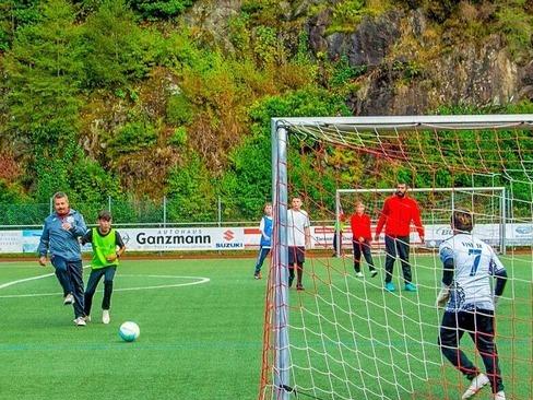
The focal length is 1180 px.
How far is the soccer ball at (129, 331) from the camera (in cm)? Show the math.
Edges: (118, 331), (140, 331)
Real span ~ 26.7 cm
Span in pixels = 140 - 118 = 22 px
Depth = focal length * real span / span in pixels = 1180 * 26.7 / 22 = 1432.1 cm
